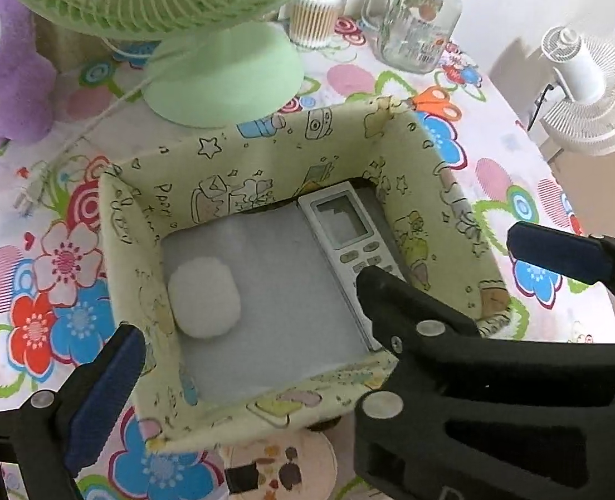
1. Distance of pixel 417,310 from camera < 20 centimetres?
Yes
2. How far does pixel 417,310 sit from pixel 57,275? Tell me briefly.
26.7 centimetres
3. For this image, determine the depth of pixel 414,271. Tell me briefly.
Roughly 24.0 centimetres from the viewpoint.
